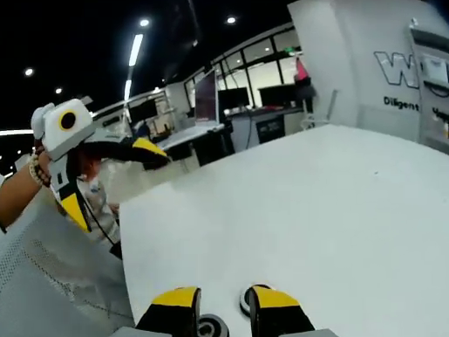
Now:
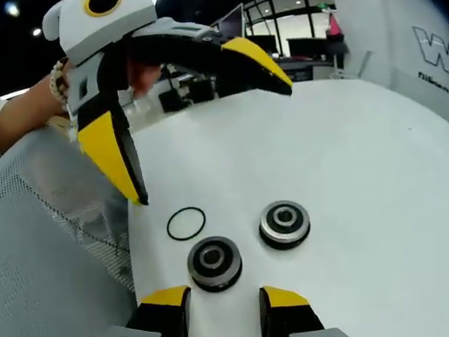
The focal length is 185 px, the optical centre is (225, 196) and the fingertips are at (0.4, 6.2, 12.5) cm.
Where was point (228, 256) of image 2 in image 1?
[218, 328]
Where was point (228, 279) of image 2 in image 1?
out of view
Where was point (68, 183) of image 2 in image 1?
[64, 254]
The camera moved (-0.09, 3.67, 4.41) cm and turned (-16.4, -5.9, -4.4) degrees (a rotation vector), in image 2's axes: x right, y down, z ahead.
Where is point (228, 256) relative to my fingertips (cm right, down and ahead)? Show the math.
Same point in image 1: (218, 328)
Lens distortion: too large to triangulate
Depth by eye ≈ 13.2 cm
Right of the camera = (x - centre x) · depth / focal length = (228 - 225) · 13.2 / 185 = 0.2 cm
Down from the camera = (y - centre y) · depth / focal length = (256 - 196) · 13.2 / 185 = 4.3 cm
Offset = (right, down, depth) - fingertips = (0.2, 4.3, 13.2) - (0.4, 6.2, 12.5) = (-0.2, -1.9, 0.7) cm
Between the fingers? maybe
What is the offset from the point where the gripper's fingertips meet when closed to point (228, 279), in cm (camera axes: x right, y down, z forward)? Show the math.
Same point in image 1: out of view, so can't triangulate
Depth by eye ≈ 12.2 cm
Right of the camera ≈ 0.2 cm
Down from the camera ≈ 5.9 cm
Offset = (right, down, depth) - fingertips = (0.2, 5.9, 12.2) - (0.4, 6.2, 12.5) = (-0.2, -0.3, -0.3) cm
Between the fingers? yes
